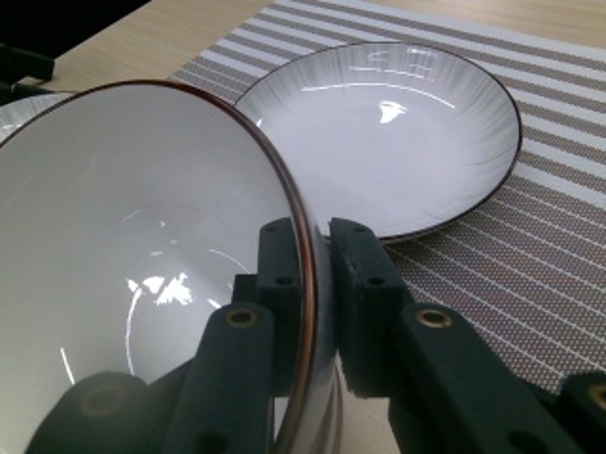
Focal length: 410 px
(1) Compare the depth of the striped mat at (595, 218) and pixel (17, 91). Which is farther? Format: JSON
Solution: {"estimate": "pixel (17, 91)"}
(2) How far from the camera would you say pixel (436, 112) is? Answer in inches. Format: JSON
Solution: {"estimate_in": 11.3}
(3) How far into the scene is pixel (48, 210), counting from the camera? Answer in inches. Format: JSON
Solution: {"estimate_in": 6.7}
